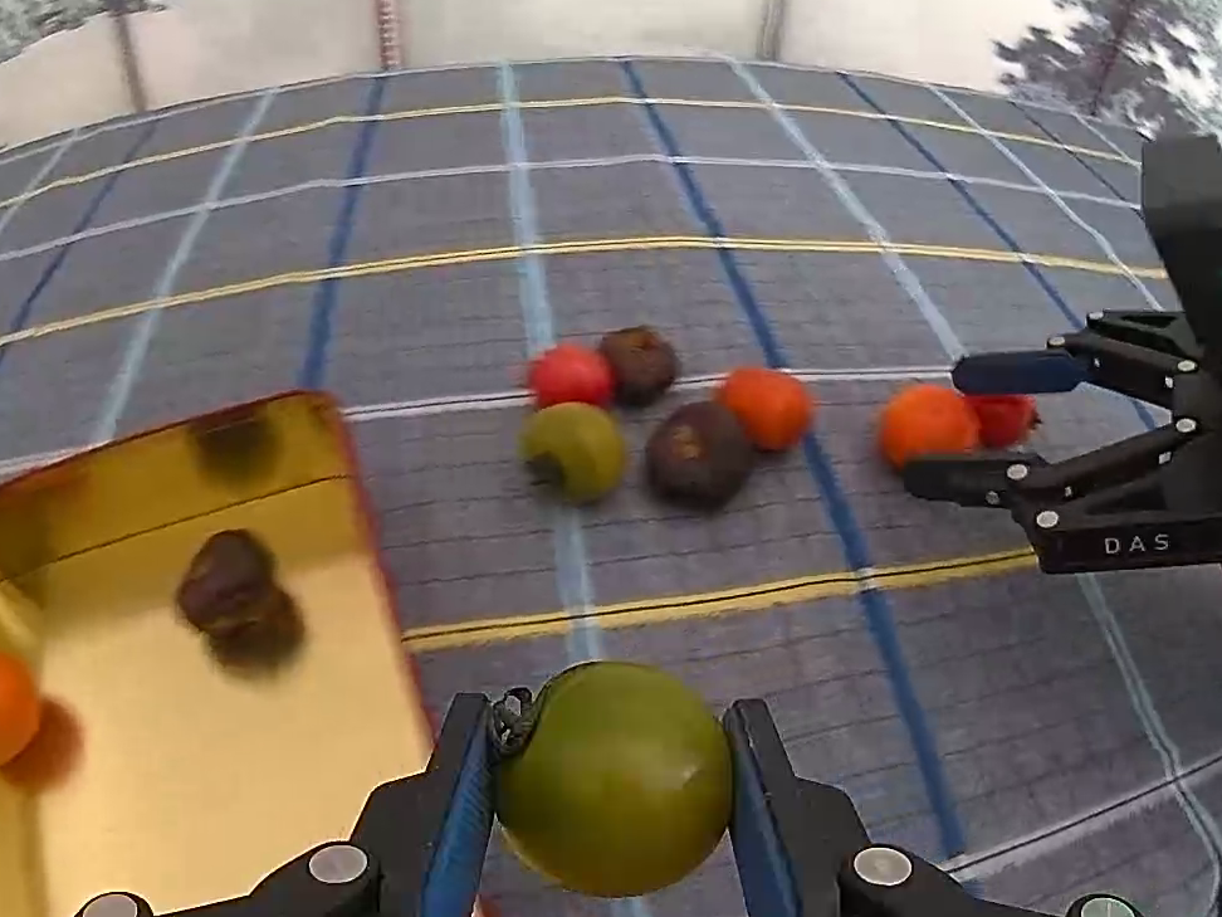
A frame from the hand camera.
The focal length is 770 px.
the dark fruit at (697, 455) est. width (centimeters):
4.0
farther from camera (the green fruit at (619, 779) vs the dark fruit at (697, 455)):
dark fruit
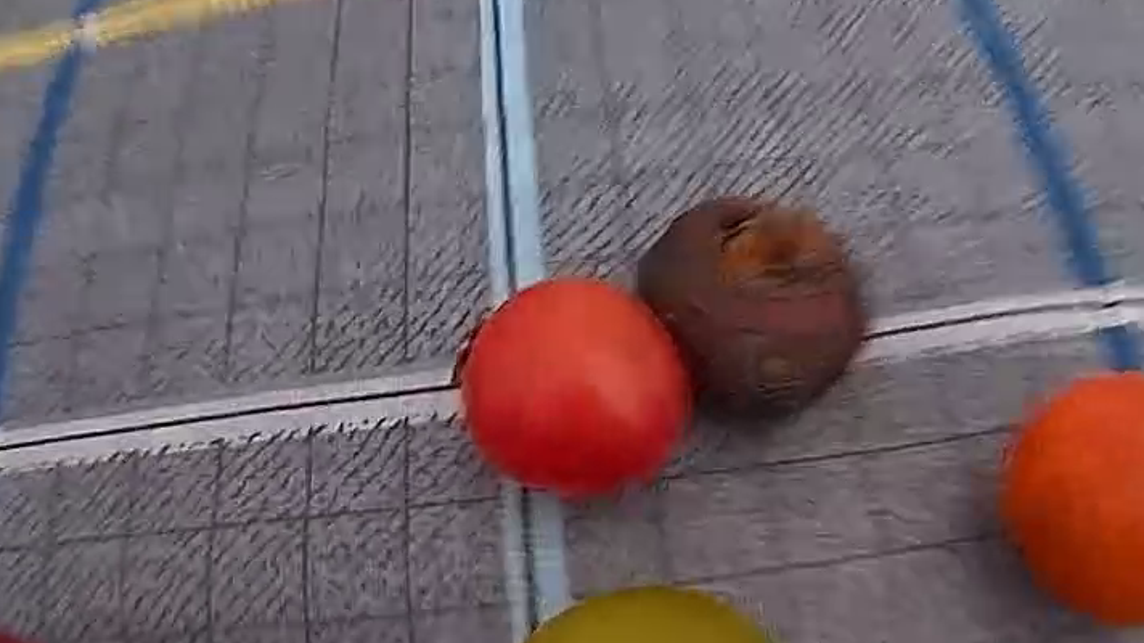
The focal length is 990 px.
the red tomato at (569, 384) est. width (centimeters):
3.0
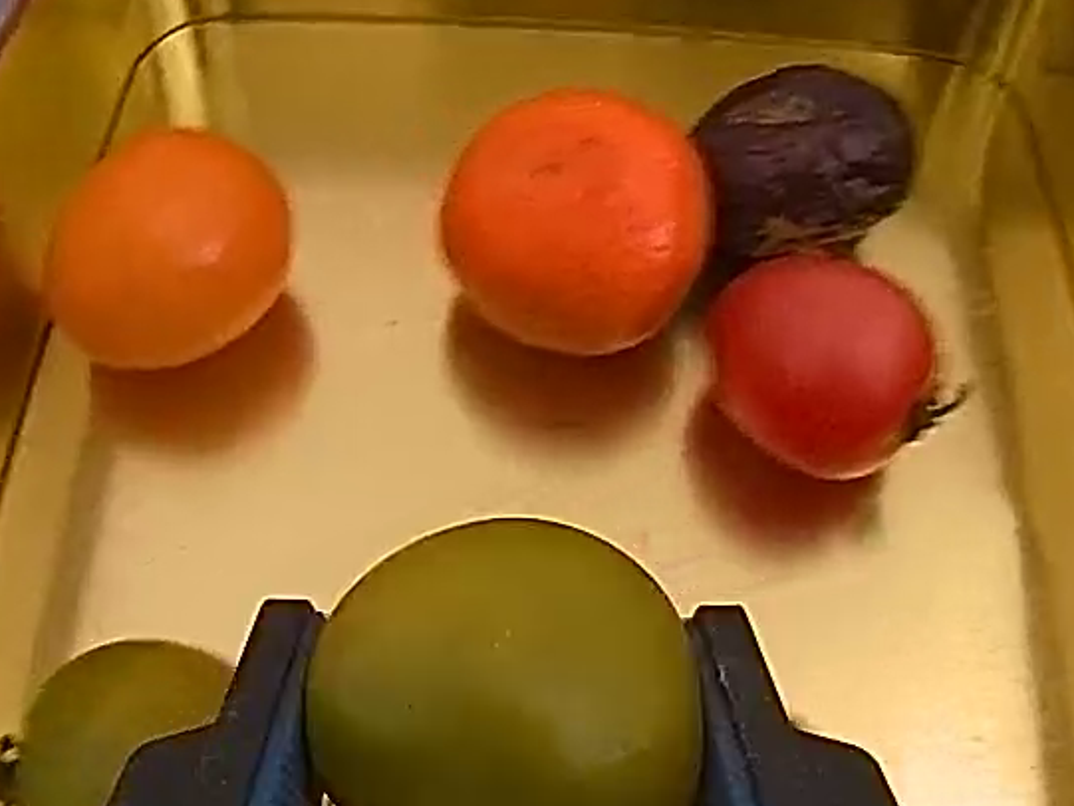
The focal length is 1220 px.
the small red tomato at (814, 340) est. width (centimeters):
3.1
